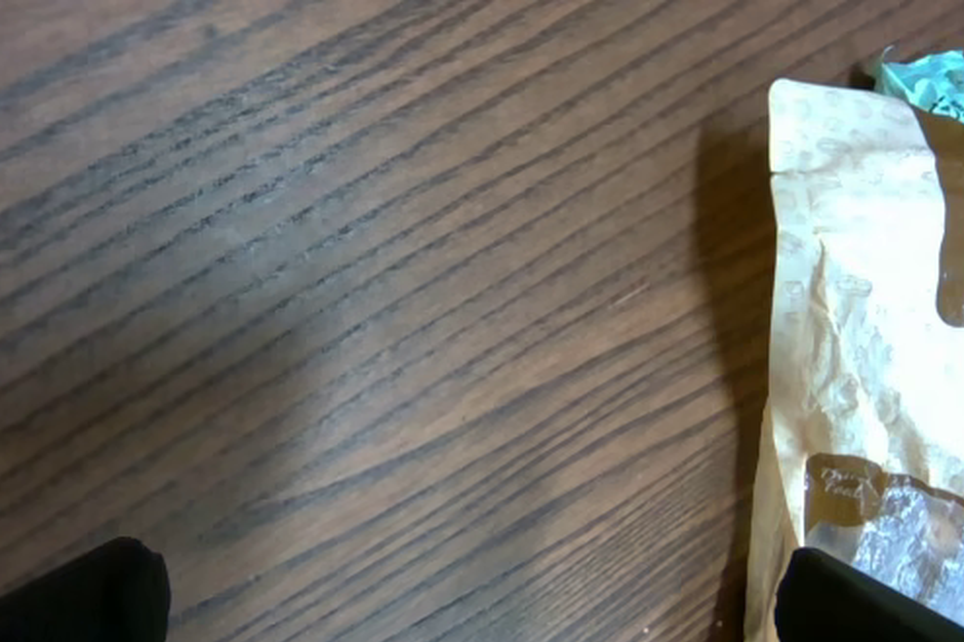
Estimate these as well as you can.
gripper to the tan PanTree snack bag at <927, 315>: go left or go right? right
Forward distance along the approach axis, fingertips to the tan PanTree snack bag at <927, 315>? 78 mm
